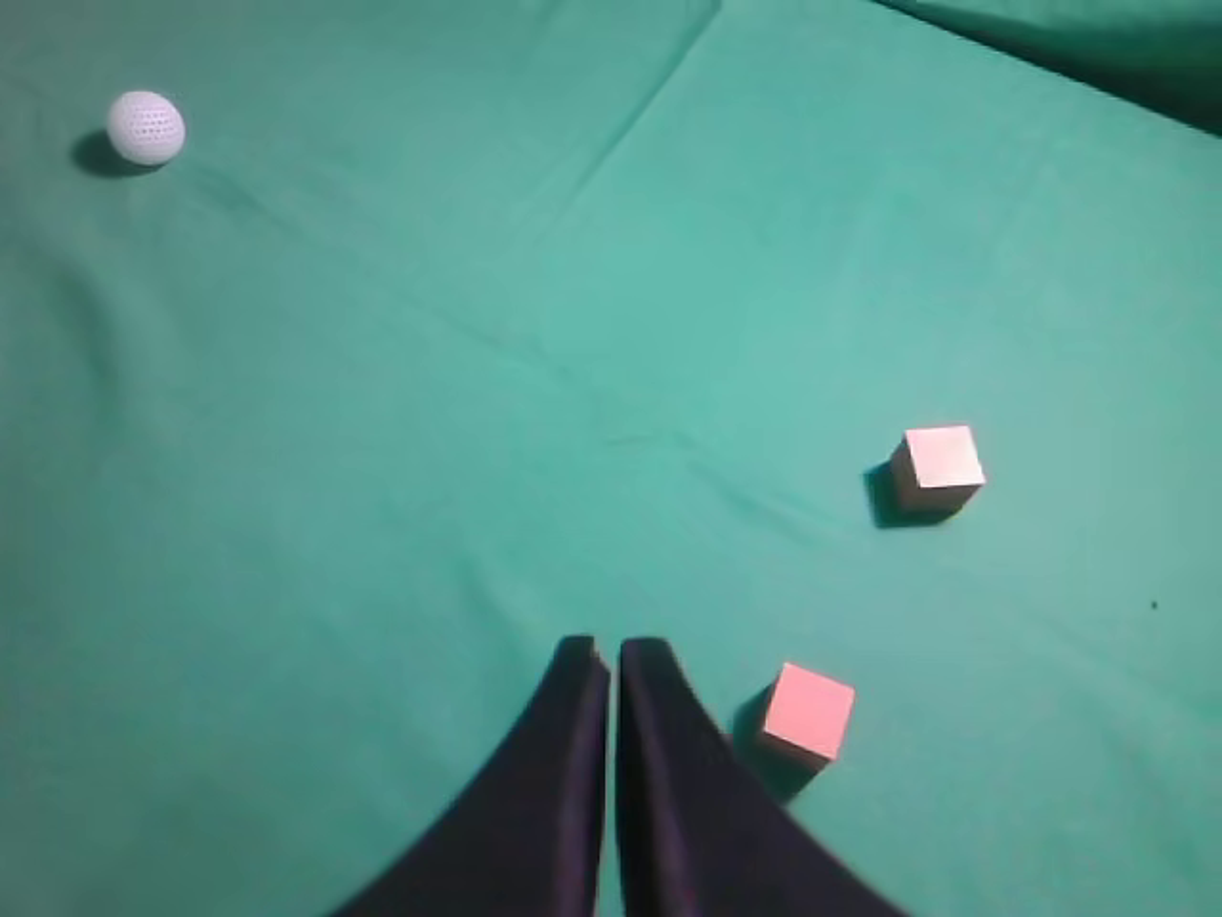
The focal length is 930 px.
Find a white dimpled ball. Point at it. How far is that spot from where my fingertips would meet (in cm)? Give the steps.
Where the fingertips would meet: at (606, 620), depth ≈ 12.1 cm
White dimpled ball: at (146, 128), depth ≈ 52.5 cm
Ahead = object depth - fingertip depth = 52.5 - 12.1 = 40.4 cm
Right of the fingertips ≈ -25.9 cm
Down from the fingertips ≈ -18.9 cm
Straight-line distance = √(ahead² + right² + down²) = √(40.4² + (-25.9)² + (-18.9)²) = 51.6 cm
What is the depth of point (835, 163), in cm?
57.9
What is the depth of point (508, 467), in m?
0.470
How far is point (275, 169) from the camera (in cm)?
56.4
